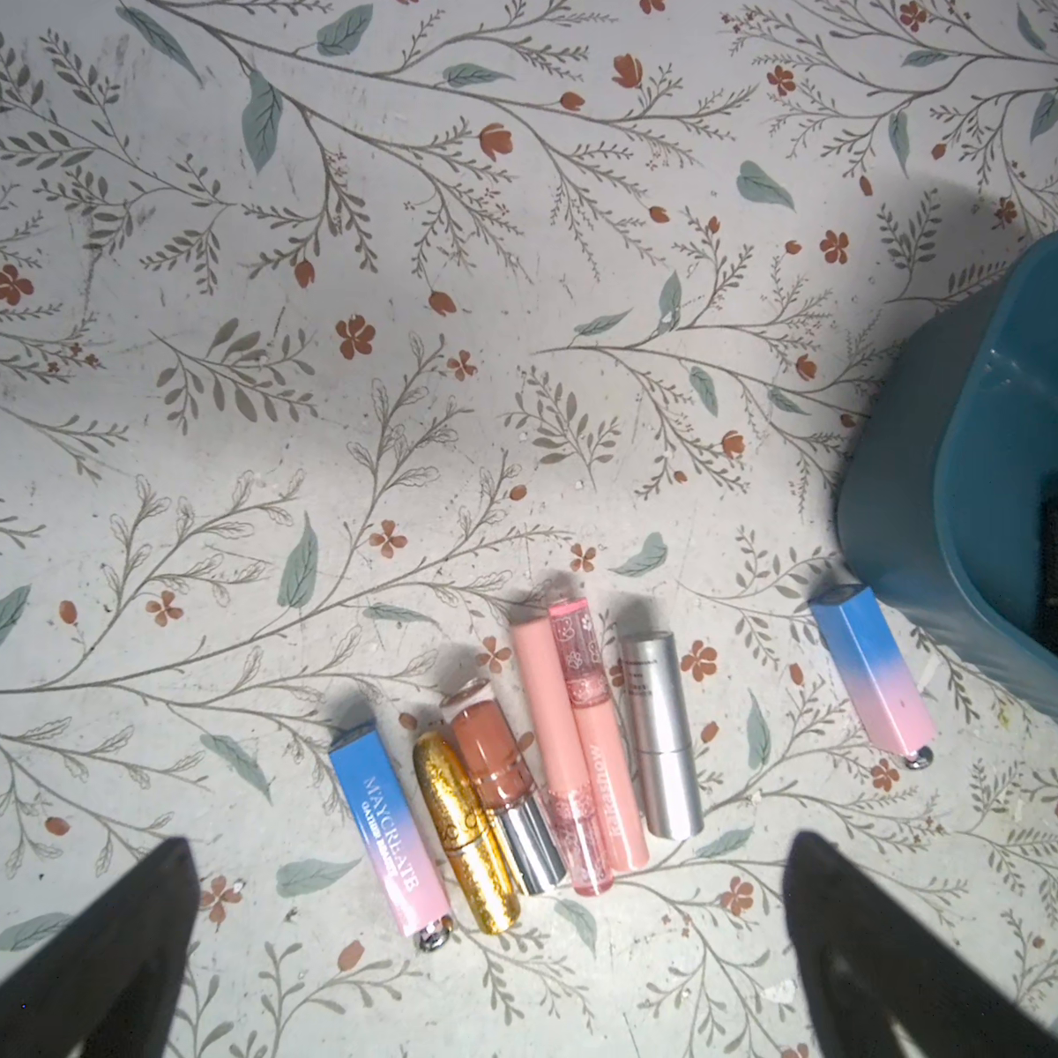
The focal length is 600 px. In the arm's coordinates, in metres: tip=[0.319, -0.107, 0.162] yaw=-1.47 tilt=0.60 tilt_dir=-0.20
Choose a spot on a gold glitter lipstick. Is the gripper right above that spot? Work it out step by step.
Gold glitter lipstick: at (453, 802)
Spot straight below the gripper: (413, 702)
Gap right in the picture ≈ 0.014 m
Gap up in the picture ≈ -0.033 m
Picture right, in the arm's axes = (cos(yaw), sin(yaw)) = (cos(-1.47), sin(-1.47)) = (0.101, -0.995)
Picture up, in the arm's axes = (-sin(yaw), cos(yaw)) = (0.995, 0.101)
Move = gap right × picture right + gap up × picture up = 0.014 × (0.101, -0.995) + (-0.033) × (0.995, 0.101) = (-0.031, -0.017) m
Goal = tip + move = (0.319, -0.107) + (-0.031, -0.017) = (0.288, -0.124) m
Distance to move = √((-0.031)² + (-0.017)²) = 0.035 m
Lined up (within 0.02 m)? 0.035 ≥ 0.02, so no
